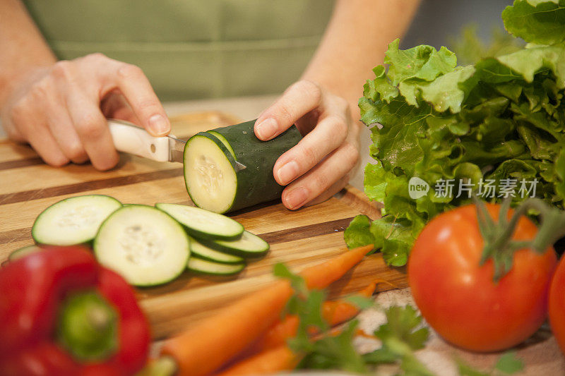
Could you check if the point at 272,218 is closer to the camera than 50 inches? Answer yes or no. Yes.
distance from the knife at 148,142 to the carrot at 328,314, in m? 0.228 meters.
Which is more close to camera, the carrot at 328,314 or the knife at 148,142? The carrot.
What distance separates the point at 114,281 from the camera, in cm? 38.0 centimeters.
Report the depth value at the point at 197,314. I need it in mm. 457 millimeters.
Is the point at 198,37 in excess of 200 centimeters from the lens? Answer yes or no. No.
